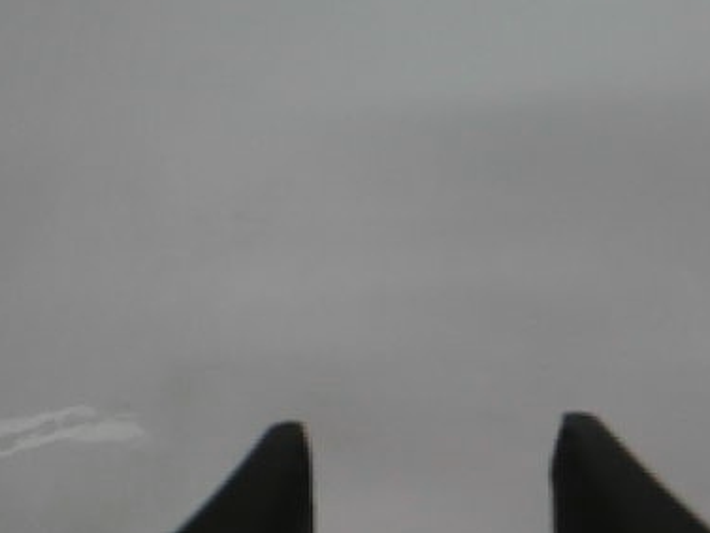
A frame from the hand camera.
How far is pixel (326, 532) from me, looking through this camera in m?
Looks like 0.268 metres.
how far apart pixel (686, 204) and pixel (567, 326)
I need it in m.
Best guess: 0.045 metres.
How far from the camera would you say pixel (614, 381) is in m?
About 0.242 metres from the camera.
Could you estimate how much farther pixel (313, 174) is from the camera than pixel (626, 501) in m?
Looks like 0.173 metres.
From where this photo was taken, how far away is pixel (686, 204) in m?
It's roughly 0.236 metres from the lens.
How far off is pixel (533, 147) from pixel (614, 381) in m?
Roughly 0.066 metres.
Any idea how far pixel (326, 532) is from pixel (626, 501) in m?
I get 0.188 metres.
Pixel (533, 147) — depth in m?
That's 0.246 metres.
